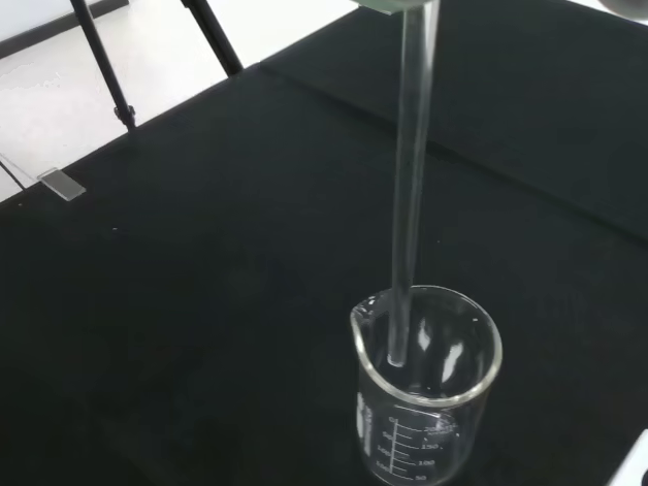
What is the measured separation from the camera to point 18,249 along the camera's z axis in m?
0.484

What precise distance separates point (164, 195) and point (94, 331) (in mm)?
141

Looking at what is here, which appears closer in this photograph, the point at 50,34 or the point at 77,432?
the point at 77,432

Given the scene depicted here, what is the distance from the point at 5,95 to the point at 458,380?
88.04 inches

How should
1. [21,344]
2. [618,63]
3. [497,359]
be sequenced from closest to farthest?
[497,359] < [21,344] < [618,63]

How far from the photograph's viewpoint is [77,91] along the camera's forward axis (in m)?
2.172

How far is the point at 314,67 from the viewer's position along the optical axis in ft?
2.174

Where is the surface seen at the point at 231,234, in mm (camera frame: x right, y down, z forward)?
(-71, -6, 488)

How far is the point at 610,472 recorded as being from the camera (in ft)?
1.131

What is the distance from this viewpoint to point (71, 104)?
211.1cm

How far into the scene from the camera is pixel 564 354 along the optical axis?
0.399 metres

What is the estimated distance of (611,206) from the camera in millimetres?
495

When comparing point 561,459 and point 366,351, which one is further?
point 561,459

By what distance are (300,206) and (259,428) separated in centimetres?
19.6

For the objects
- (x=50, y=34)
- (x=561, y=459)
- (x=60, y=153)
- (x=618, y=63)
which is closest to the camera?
(x=561, y=459)

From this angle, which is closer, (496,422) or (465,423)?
(465,423)

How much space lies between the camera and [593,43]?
677 mm

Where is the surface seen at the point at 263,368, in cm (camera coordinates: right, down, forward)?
(-3.8, 8.0, 39.9)

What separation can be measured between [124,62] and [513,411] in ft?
7.098

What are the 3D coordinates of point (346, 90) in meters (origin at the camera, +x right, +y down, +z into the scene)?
(0.022, -0.153, 0.629)

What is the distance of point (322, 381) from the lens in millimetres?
391

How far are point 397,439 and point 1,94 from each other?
225.8 centimetres

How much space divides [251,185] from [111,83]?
74.1cm
